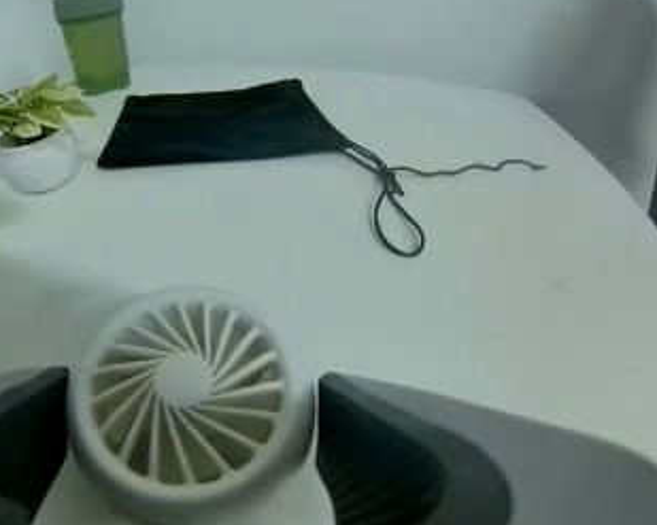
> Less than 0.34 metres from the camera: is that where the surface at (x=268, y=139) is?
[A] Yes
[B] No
[A]
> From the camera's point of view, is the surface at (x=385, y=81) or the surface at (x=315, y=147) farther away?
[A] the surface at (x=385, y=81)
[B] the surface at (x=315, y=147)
[A]
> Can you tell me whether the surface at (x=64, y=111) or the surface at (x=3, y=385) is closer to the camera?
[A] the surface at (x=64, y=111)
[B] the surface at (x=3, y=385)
[B]
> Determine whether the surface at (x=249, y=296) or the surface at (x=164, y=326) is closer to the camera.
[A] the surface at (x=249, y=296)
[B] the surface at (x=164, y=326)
[B]
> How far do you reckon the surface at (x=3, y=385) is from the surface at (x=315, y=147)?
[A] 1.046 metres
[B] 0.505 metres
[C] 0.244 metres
[C]
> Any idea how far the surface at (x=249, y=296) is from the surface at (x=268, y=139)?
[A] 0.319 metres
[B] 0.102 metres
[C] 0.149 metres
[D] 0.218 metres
[C]
